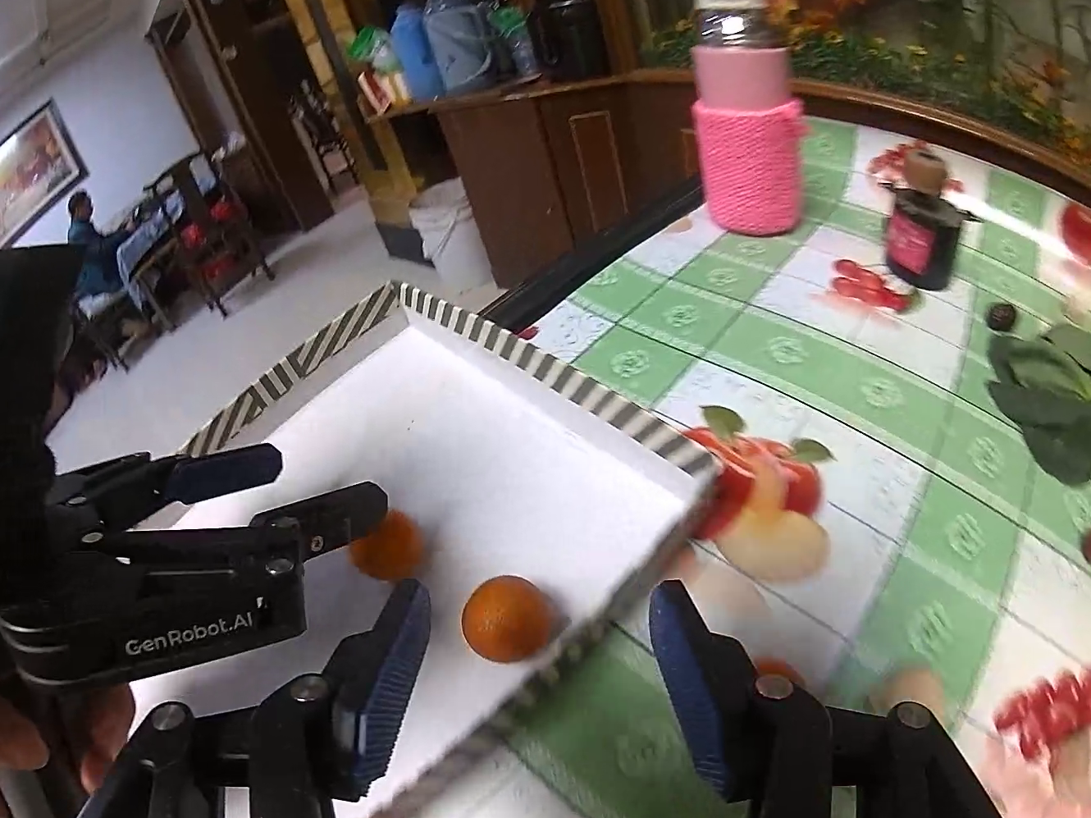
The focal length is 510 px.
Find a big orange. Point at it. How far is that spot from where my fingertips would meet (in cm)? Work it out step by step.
Where the fingertips would meet: pixel (540, 599), depth: about 12.9 cm
Big orange: pixel (507, 619), depth: about 16.1 cm
Forward = object depth - fingertip depth = 16.1 - 12.9 = 3.2 cm
Right of the fingertips: about -1.1 cm
Down from the fingertips: about 1.6 cm
Straight-line distance = sqrt(forward^2 + right^2 + down^2) = sqrt(3.2^2 + (-1.1)^2 + 1.6^2) = 3.7 cm
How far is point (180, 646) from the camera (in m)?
0.089
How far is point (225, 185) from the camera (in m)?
2.456
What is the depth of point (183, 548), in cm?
10.5
